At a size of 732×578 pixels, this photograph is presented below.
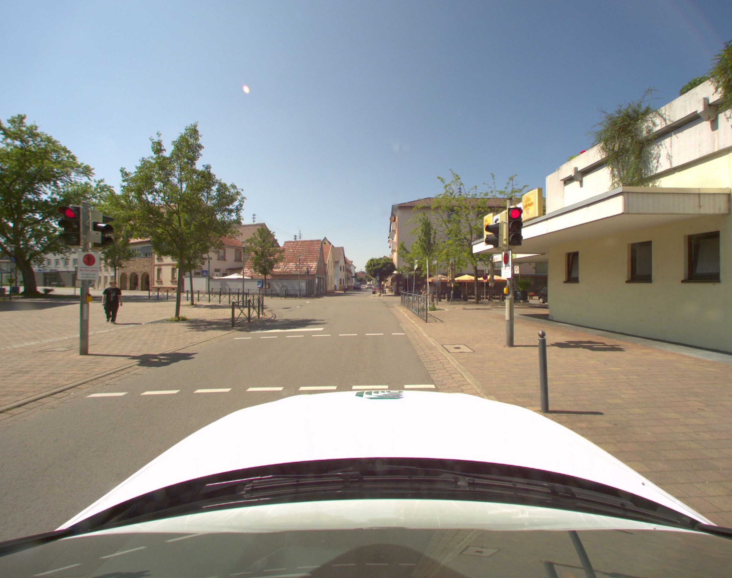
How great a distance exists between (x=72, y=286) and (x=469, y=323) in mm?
86407

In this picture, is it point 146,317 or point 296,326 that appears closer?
point 296,326

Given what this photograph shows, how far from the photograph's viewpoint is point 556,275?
402 inches

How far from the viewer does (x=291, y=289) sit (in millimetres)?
34390

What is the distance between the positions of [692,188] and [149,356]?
12002mm

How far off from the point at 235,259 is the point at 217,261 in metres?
3.25

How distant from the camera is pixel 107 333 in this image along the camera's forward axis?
946 cm

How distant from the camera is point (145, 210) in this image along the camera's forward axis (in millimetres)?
10579

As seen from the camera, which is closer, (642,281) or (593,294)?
(642,281)

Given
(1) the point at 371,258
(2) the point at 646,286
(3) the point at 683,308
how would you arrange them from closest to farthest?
(3) the point at 683,308 → (2) the point at 646,286 → (1) the point at 371,258

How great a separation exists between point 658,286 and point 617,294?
3.68 feet

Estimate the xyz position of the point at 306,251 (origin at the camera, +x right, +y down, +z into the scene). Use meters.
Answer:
(-8.27, -5.07, 40.59)

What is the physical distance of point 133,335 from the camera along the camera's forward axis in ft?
29.5

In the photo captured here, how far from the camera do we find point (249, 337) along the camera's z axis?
8.63 metres

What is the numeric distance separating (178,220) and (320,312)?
791 cm

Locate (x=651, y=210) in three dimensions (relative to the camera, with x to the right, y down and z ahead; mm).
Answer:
(5403, -1466, 5338)

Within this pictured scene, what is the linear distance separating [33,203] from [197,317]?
2697 cm

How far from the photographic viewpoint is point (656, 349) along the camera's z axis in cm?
561

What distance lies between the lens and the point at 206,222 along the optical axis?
10.7 m

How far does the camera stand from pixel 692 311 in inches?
235

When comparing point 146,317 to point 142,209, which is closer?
point 142,209

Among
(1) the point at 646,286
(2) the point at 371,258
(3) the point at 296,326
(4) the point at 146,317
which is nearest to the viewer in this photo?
(1) the point at 646,286

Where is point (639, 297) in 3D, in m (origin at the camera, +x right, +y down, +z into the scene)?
(6.84, 0.20, 7.13)
